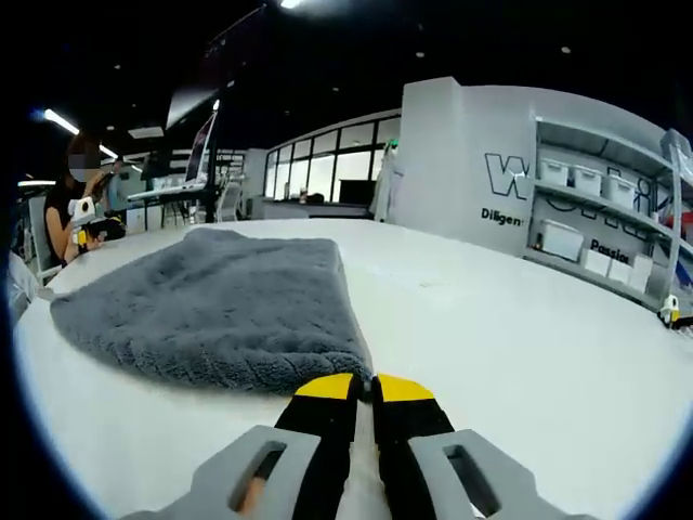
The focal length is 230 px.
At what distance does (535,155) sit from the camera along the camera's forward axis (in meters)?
1.191

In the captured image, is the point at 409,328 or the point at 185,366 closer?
the point at 185,366

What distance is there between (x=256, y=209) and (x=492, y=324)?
5.745 meters

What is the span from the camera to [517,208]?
189.0 cm

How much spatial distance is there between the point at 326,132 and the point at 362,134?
1.161 meters

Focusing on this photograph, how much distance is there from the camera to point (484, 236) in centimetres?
221.2

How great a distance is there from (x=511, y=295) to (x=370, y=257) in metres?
0.253

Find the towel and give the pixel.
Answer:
(216,310)

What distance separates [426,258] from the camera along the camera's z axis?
46.0 centimetres

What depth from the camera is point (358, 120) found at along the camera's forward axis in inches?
151.39

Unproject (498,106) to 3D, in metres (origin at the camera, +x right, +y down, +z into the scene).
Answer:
(1.578, -1.851, 1.729)

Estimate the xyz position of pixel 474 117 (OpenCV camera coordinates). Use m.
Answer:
(1.329, -1.755, 1.952)

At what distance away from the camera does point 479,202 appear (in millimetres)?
2181

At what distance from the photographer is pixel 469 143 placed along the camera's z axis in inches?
82.11

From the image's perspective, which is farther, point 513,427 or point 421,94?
point 421,94

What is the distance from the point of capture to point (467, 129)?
2.053 meters

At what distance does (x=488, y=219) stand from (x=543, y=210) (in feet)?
2.090

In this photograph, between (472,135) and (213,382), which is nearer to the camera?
(213,382)
